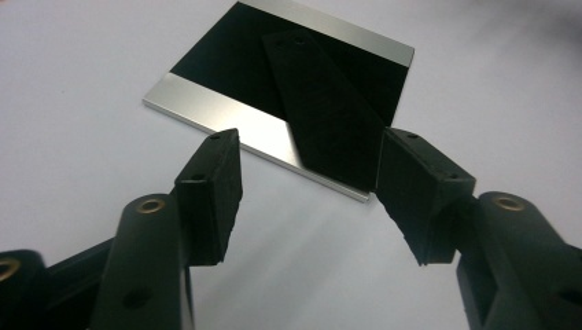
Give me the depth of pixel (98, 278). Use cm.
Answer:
I'd estimate 6 cm.
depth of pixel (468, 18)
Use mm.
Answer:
304 mm from the camera.
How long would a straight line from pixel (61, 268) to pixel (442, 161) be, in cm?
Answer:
Approximately 10 cm.
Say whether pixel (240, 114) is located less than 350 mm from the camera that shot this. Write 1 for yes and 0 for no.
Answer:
1
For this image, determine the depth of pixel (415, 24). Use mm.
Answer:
Approximately 285 mm.
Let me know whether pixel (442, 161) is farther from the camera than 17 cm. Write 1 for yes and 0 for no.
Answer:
0
